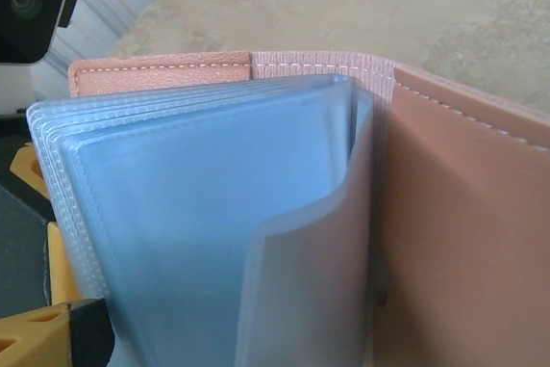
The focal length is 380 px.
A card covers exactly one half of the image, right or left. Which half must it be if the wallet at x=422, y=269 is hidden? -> Right
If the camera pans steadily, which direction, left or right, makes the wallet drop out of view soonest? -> Left
